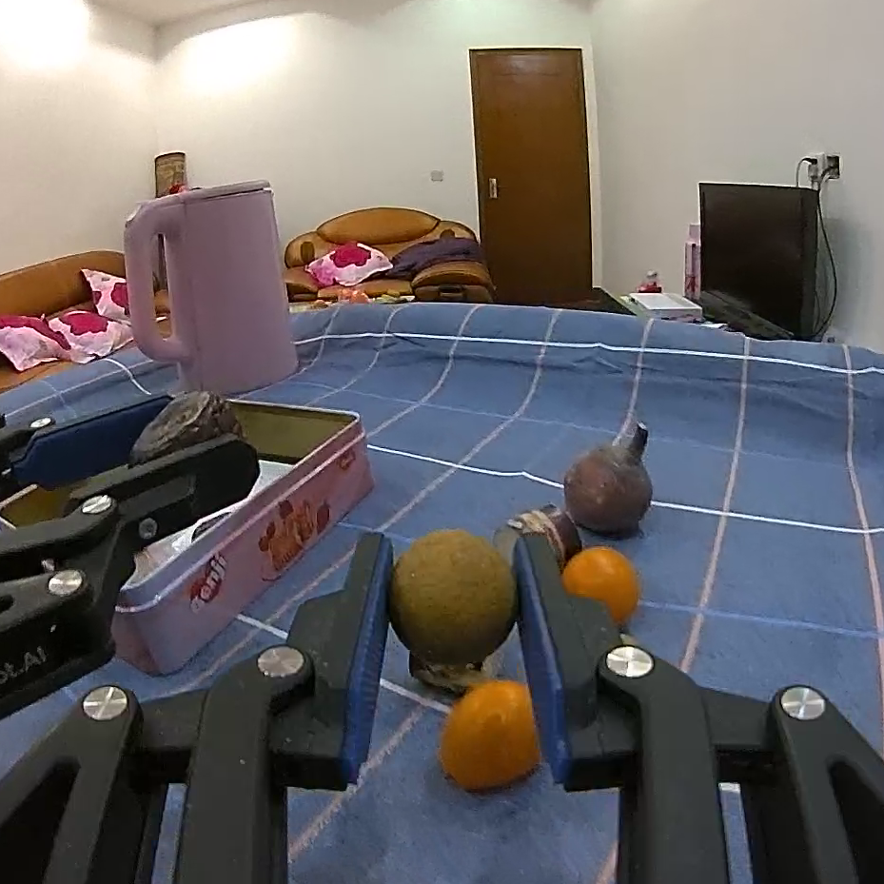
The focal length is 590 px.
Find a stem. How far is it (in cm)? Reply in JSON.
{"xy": [608, 492], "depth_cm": 29.1}
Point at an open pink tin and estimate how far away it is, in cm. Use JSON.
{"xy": [289, 520], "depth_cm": 29.5}
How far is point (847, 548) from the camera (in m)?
0.255
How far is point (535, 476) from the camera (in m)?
0.372
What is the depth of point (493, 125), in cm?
416.8
